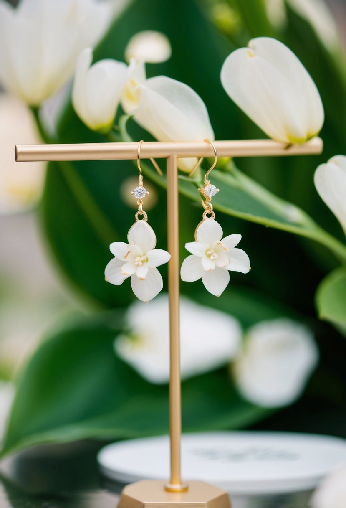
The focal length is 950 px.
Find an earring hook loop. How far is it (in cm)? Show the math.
Pixel: (214, 158)
Edges: (205, 181), (212, 141)
Apparent size = √((212 - 205)² + (181 - 141)²) = 41 px
Real size ≈ 1.2 cm
Depth = focal length × real size / apparent size = 950 × 1.2 / 41 = 27.8 cm
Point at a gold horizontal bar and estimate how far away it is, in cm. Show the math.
Pixel: (164, 150)
Edges: (14, 153), (322, 148)
Apparent size = √((322 - 14)² + (153 - 148)²) = 308 px
Real size ≈ 8.9 cm
Depth = focal length × real size / apparent size = 950 × 8.9 / 308 = 27.5 cm
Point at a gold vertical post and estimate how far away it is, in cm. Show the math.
Pixel: (173, 327)
Edges: (173, 155), (175, 490)
Apparent size = √((175 - 173)² + (490 - 155)²) = 335 px
Real size ≈ 10.0 cm
Depth = focal length × real size / apparent size = 950 × 10.0 / 335 = 28.4 cm
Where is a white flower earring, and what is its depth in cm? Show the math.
Pixel: (138, 252)
Edges: (138, 296), (139, 141)
Apparent size = √((139 - 138)² + (296 - 141)²) = 155 px
Real size ≈ 4.3 cm
Depth = focal length × real size / apparent size = 950 × 4.3 / 155 = 26.4 cm
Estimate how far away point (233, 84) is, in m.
0.285
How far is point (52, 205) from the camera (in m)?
0.387
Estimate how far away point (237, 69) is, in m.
0.282
